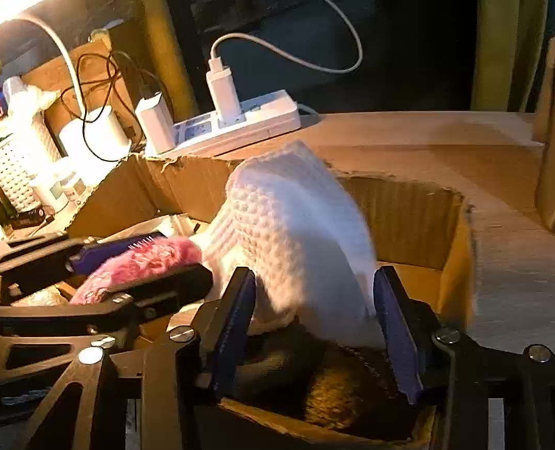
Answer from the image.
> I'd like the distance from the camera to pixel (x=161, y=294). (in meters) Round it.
0.13 m.
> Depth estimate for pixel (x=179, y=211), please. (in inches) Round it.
11 in.
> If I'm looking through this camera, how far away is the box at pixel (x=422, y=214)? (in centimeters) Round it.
16 cm.
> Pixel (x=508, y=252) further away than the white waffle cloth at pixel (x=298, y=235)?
Yes.
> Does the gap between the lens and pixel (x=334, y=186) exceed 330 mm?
No.
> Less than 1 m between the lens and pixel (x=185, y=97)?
Yes.
